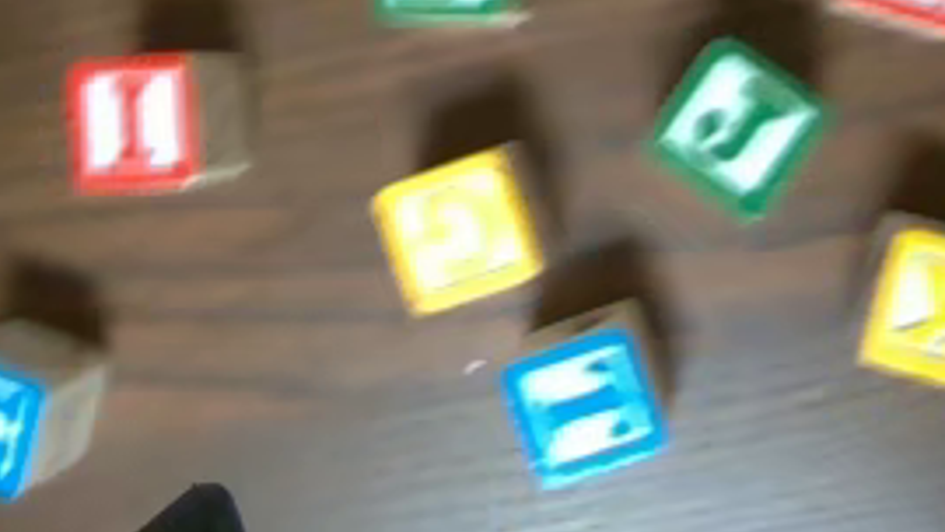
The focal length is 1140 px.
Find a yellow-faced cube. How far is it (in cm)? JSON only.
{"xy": [453, 222], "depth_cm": 25.8}
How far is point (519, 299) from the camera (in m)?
0.288
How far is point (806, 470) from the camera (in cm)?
28.1
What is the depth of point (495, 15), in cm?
25.7
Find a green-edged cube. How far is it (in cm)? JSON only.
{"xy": [743, 120], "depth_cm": 24.7}
